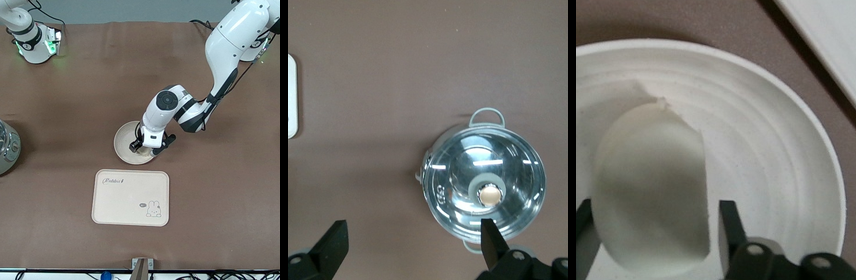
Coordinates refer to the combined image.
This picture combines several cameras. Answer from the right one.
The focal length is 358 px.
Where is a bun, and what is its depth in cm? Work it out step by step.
Pixel: (650, 199)
Opposite edges: (643, 104), (653, 274)
Size in pixels = sqrt((653 - 643)^2 + (274 - 104)^2) = 170 px
Actual size ≈ 6.5 cm
Depth = focal length * actual size / size in pixels = 358 * 6.5 / 170 = 13.7 cm
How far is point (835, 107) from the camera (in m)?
0.186
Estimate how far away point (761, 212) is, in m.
0.183
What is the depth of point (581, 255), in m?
0.132
